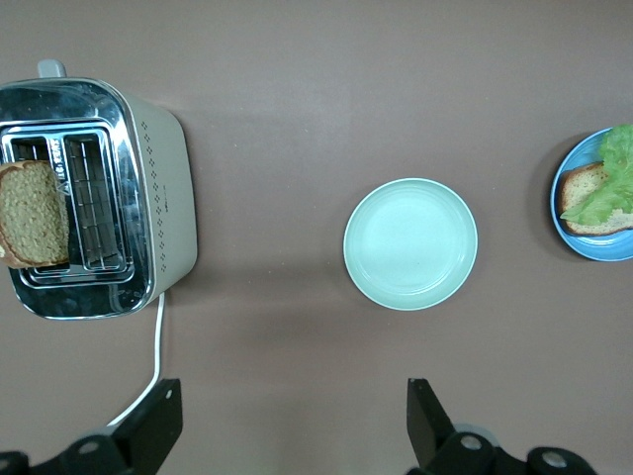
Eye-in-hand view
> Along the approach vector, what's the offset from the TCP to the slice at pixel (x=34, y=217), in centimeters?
22.3 cm
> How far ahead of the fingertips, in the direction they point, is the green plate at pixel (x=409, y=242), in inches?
16.6 in
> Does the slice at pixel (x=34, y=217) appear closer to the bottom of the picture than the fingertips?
no
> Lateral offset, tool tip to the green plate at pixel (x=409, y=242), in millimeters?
146 mm to the right
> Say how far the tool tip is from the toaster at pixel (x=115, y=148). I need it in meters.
0.331 m
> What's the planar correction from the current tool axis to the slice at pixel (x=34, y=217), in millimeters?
276 mm to the left / 68 mm up
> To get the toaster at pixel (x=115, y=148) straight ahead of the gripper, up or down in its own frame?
up
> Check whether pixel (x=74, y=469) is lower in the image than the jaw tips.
yes
